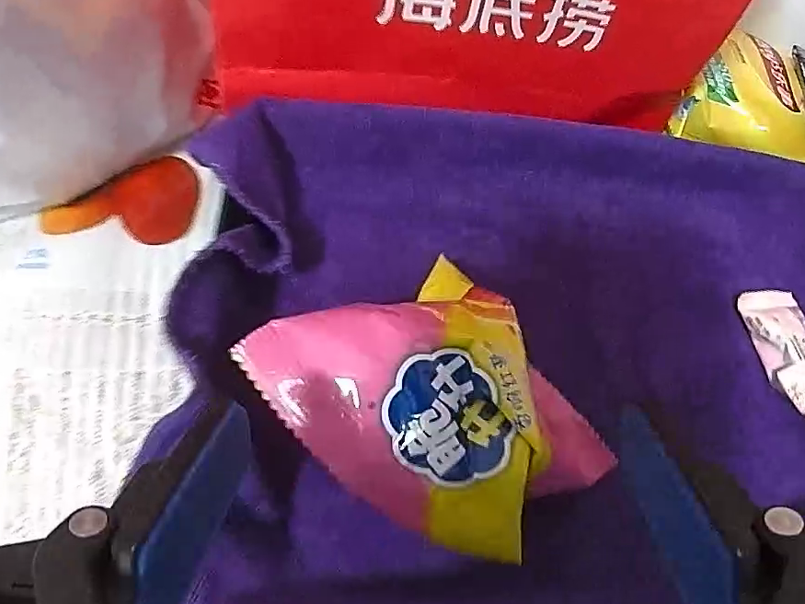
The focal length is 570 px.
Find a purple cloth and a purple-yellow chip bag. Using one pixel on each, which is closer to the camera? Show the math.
Purple cloth: at (620, 242), depth: about 26.6 cm
Purple-yellow chip bag: at (421, 404), depth: about 14.9 cm
Depths: 14.9 < 26.6
Closer to the camera: purple-yellow chip bag
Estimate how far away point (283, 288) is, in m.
0.22
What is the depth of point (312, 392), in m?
0.15
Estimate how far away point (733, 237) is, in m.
0.28
